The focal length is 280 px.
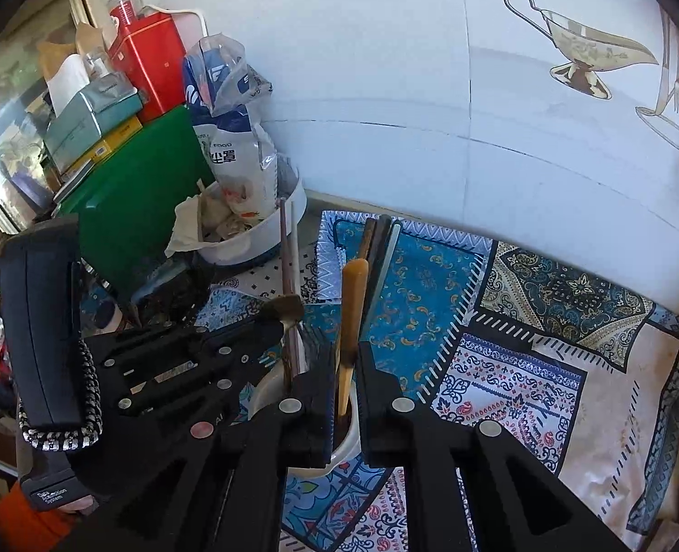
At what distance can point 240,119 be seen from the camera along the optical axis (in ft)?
0.748

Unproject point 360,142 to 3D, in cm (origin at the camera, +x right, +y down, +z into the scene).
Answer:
(2.5, -16.0, 31.1)

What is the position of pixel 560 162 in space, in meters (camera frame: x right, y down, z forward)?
(0.199, -0.104, 0.181)

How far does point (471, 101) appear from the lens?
197mm

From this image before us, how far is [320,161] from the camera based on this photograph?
1.232 feet

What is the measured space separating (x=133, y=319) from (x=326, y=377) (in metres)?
0.390

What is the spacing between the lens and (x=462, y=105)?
20.5 cm

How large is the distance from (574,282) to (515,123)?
0.610ft

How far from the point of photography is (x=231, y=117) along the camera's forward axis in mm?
227

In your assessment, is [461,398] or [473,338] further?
[473,338]

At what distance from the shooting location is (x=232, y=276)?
364 mm

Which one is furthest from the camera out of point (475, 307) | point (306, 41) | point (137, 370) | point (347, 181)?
point (347, 181)

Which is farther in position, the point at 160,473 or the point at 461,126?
the point at 461,126

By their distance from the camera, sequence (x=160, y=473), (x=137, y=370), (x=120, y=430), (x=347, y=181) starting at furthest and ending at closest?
(x=347, y=181)
(x=137, y=370)
(x=120, y=430)
(x=160, y=473)

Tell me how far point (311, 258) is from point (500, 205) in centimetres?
25.8

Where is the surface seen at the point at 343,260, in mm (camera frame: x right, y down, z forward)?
(5, -20, 376)

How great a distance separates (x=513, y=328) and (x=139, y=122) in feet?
2.205

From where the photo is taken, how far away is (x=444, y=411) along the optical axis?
248 millimetres

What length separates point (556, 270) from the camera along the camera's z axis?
0.811 feet

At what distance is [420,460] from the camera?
0.055m

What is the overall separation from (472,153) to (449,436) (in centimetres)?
26.1

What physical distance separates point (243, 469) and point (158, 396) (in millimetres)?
74

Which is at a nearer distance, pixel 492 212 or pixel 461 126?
pixel 461 126
